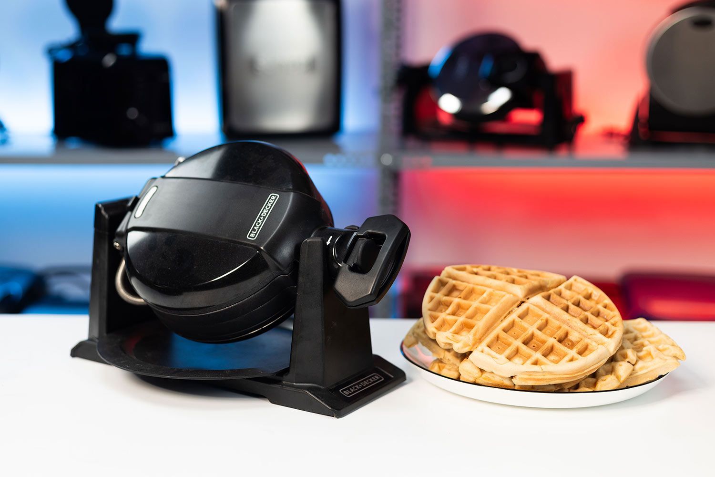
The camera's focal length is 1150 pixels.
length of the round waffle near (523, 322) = 7.6 in
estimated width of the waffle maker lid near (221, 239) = 7.7 in
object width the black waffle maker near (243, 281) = 8.9 in
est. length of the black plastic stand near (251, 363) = 12.0 in
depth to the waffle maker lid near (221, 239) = 41.5 in
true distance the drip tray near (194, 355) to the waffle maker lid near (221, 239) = 5.7 in
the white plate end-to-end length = 9.3 in
